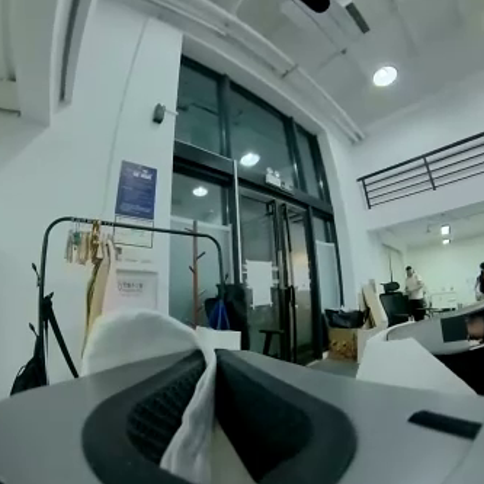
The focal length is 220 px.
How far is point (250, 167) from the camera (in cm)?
290.0
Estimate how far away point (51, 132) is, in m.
1.32
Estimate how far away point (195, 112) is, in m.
2.74
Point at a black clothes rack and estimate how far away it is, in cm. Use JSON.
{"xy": [45, 303], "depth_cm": 86.5}
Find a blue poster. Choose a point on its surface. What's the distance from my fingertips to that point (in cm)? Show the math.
Where the fingertips would meet: pixel (225, 343), depth ≈ 11.0 cm
Blue poster: pixel (135, 194), depth ≈ 161.5 cm
Forward = object depth − fingertip depth = 161.5 − 11.0 = 150.5 cm
Right of the fingertips ≈ -58.2 cm
Down from the fingertips ≈ -42.7 cm
Distance = √(forward² + right² + down²) = √(150.5² + (-58.2)² + (-42.7)²) = 166.9 cm
